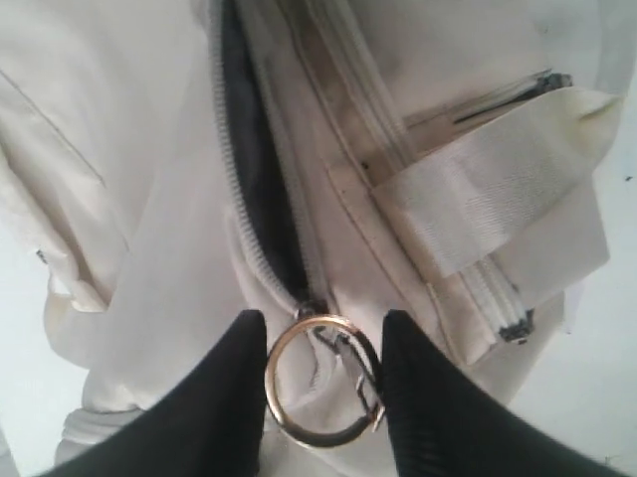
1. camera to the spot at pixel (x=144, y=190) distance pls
0.284 meters
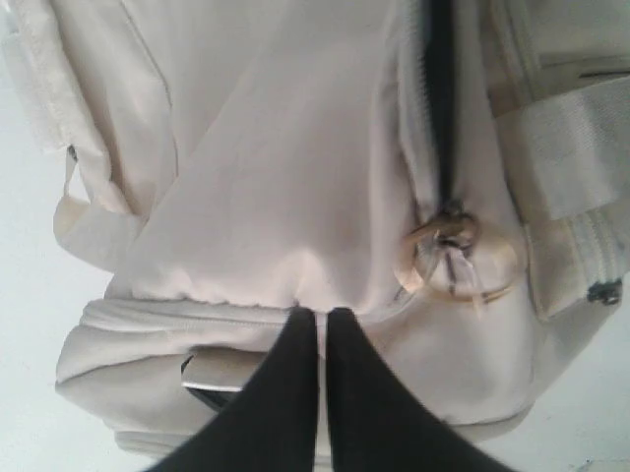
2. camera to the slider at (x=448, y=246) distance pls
0.152 meters
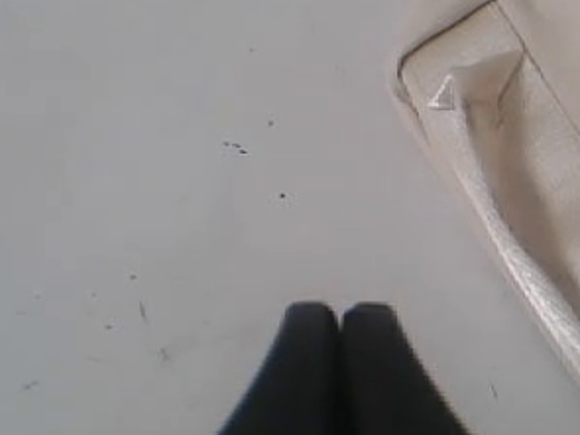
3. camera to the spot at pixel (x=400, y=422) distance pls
0.089 meters
